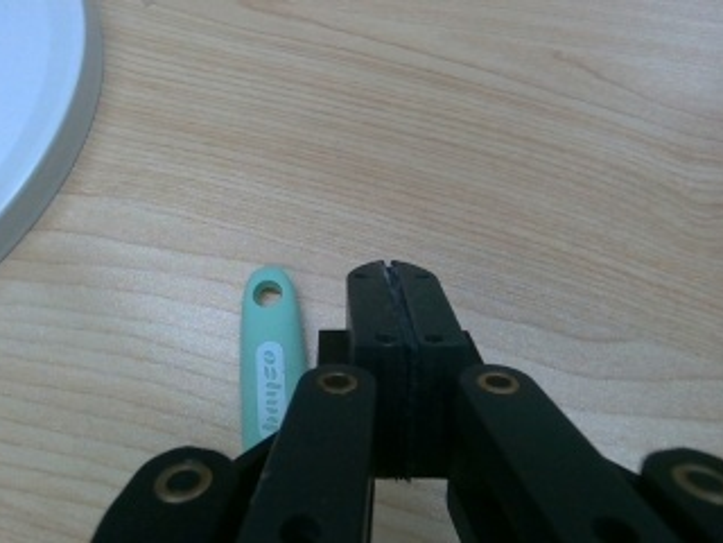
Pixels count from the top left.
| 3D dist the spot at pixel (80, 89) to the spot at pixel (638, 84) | 185 millimeters |
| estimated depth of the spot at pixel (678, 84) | 165 millimeters |
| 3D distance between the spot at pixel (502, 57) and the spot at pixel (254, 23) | 90 millimeters |
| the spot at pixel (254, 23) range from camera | 179 millimeters |
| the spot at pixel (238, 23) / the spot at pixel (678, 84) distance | 154 millimeters |
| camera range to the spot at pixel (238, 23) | 179 millimeters |
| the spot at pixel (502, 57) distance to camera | 171 millimeters |
